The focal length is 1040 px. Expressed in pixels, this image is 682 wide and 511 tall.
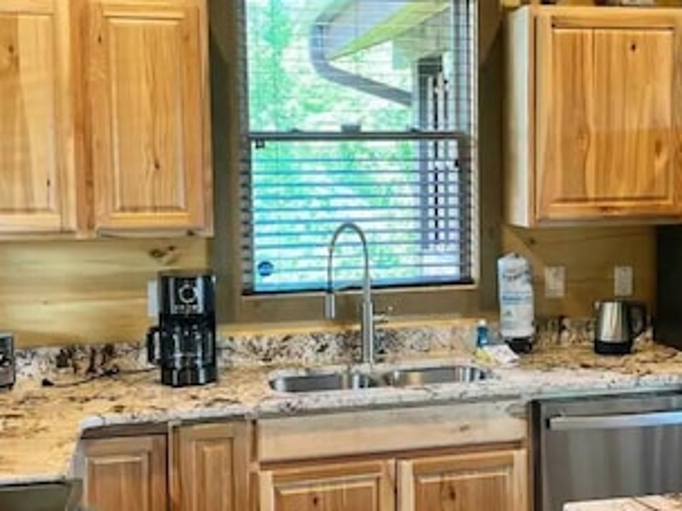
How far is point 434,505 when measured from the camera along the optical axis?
3173 millimetres

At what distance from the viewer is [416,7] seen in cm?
369

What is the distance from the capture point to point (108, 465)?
3009mm

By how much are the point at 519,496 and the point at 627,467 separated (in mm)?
360

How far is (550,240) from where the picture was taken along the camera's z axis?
12.4 ft

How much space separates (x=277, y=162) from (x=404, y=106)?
0.50 metres

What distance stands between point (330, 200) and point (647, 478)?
143cm

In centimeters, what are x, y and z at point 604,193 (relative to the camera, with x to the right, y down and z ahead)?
(90, -21, 347)

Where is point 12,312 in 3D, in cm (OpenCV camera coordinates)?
(-106, 19, 350)

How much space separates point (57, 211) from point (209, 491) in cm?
95

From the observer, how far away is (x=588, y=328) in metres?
3.81

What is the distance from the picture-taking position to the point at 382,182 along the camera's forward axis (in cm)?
372

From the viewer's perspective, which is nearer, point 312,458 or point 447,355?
point 312,458

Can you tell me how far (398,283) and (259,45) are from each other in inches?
38.0

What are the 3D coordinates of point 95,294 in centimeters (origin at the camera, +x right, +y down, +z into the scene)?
(-81, 13, 354)

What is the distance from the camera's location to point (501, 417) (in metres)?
3.19

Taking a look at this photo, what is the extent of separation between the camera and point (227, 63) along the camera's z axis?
11.6 feet

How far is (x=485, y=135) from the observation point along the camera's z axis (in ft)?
12.1

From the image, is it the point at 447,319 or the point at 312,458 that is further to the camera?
the point at 447,319

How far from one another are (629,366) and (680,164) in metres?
0.72
